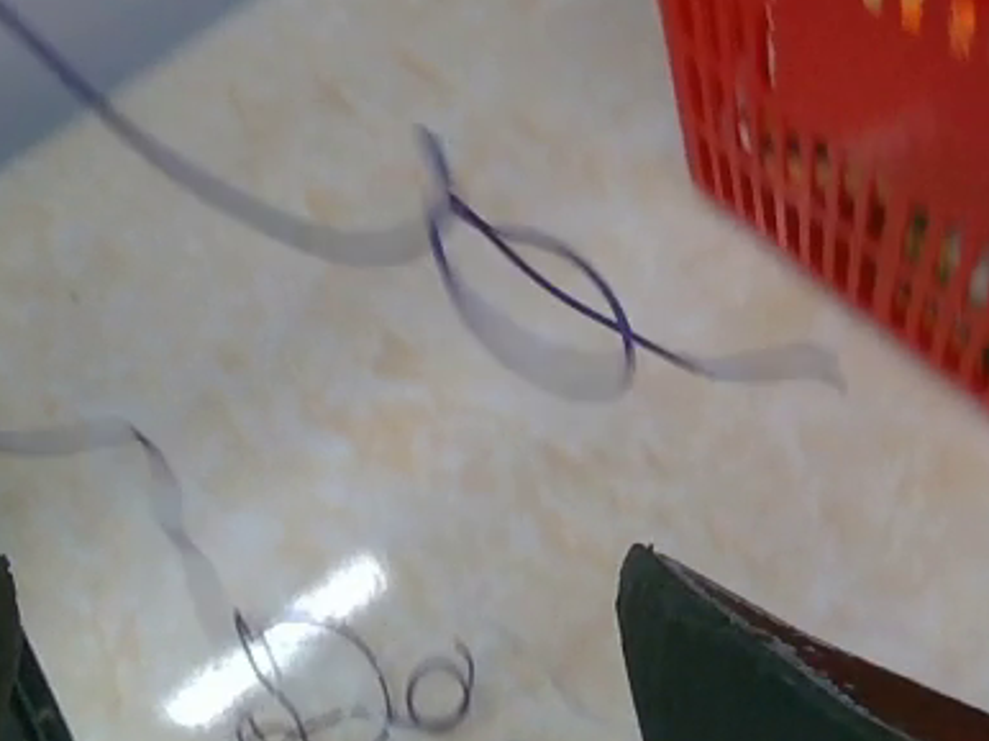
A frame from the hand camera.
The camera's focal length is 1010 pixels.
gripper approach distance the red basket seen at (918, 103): 22.5 cm
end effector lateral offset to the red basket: right by 20.0 cm
